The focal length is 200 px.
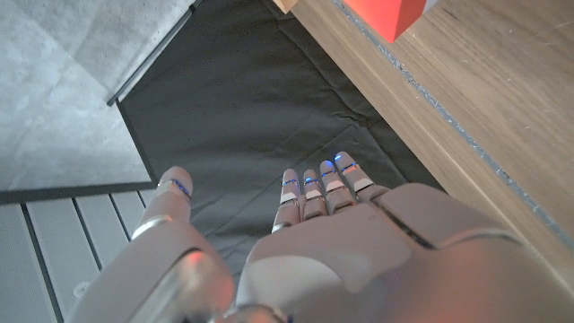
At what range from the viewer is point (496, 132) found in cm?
23.3

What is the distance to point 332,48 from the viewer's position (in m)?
0.539

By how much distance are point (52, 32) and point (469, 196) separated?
1.355m

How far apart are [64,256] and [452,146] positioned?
1871 millimetres

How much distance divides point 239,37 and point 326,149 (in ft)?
1.646

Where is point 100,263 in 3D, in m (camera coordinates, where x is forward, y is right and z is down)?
(1.243, -1.132, 0.553)

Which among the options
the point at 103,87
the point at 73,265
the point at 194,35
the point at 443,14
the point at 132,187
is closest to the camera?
the point at 443,14

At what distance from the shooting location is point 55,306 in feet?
3.513

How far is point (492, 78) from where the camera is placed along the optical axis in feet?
0.629

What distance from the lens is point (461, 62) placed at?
0.693ft

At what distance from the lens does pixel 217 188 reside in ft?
2.441

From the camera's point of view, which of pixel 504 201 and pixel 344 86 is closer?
pixel 504 201

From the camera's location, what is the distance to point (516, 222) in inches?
12.80

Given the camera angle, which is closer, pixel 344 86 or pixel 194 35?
pixel 344 86

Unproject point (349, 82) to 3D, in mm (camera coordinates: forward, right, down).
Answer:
(594, 198, -231)

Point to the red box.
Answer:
(390, 13)

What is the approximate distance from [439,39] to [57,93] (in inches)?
53.14

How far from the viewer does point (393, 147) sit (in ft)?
1.822
